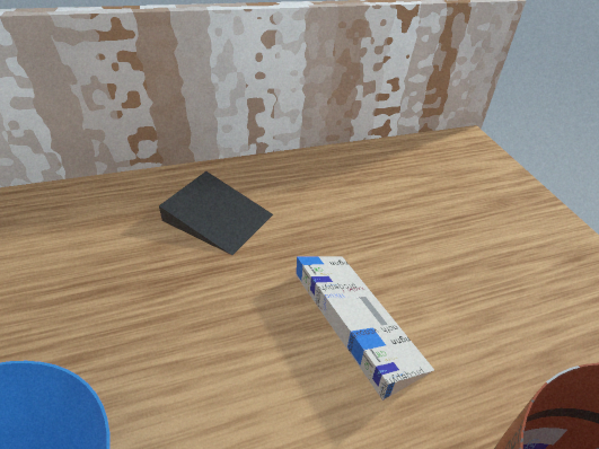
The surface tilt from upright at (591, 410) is 1 degree.
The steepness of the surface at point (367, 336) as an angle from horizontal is 26 degrees.
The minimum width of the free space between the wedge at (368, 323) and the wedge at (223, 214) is 0.07 m.
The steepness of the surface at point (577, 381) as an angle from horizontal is 90 degrees.
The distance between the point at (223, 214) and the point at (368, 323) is 0.20 m.
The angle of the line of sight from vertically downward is 47 degrees.
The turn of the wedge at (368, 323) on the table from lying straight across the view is 62 degrees.
